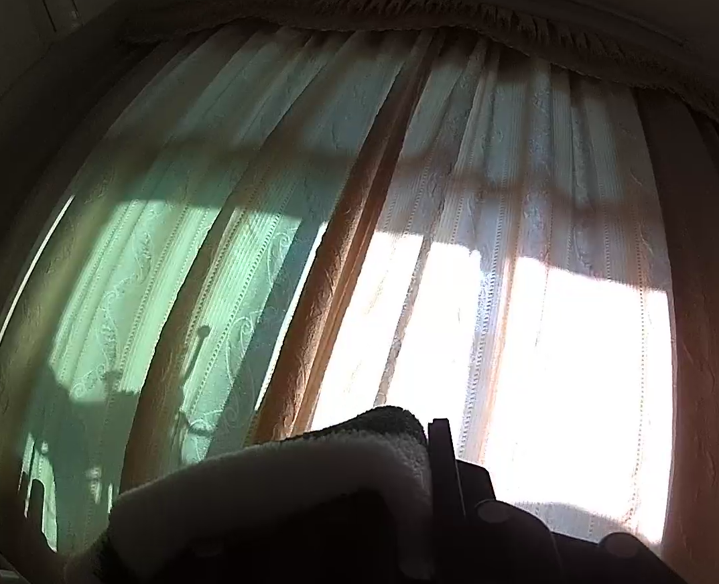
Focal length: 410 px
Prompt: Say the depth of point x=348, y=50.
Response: Around 110.2 centimetres.

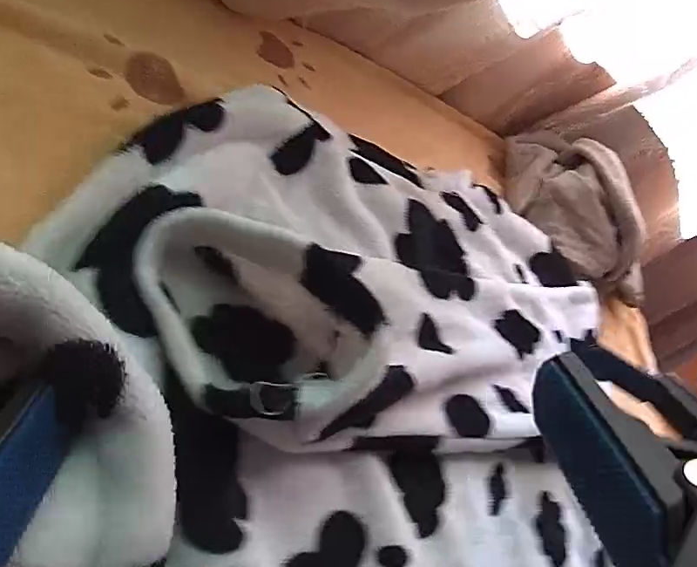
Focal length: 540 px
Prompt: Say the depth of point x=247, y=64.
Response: Around 36.1 centimetres.

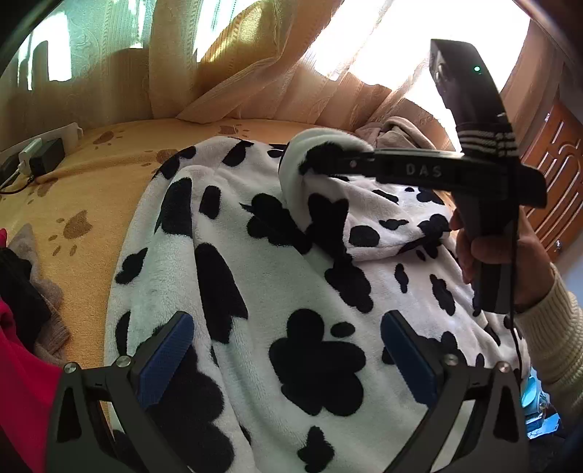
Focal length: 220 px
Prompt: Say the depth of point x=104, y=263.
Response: Around 14.9 centimetres.

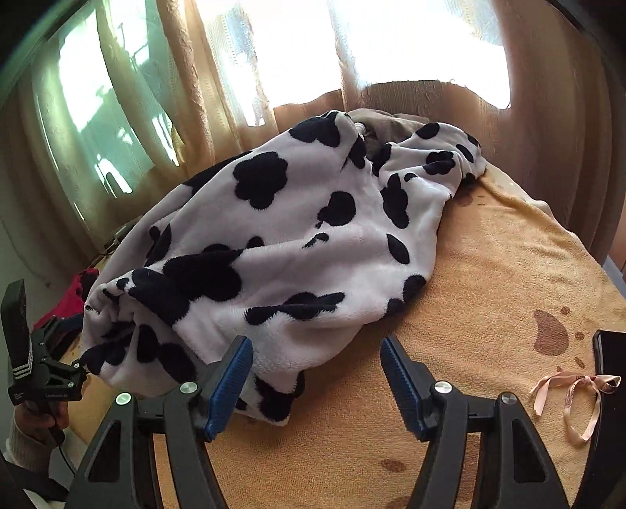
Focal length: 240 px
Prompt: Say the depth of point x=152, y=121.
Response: Around 39.9 centimetres.

